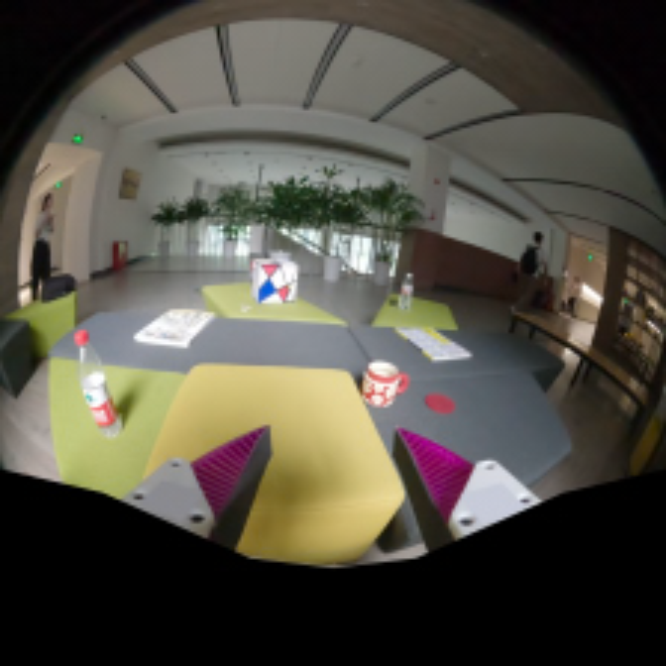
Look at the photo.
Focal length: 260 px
The camera depth at the bench at x=506, y=411 is 65 cm.
The camera depth at the small red-and-white patterned cup at x=385, y=382 is 61 cm.
The camera depth at the point at x=426, y=170 is 396 cm.
The camera depth at the point at x=364, y=292 is 401 cm.
The camera depth at the point at x=248, y=331 is 98 cm.
The camera depth at the point at x=474, y=364 is 96 cm.
Of the point at x=370, y=414 and the point at x=408, y=144, the more remote from the camera is the point at x=408, y=144.
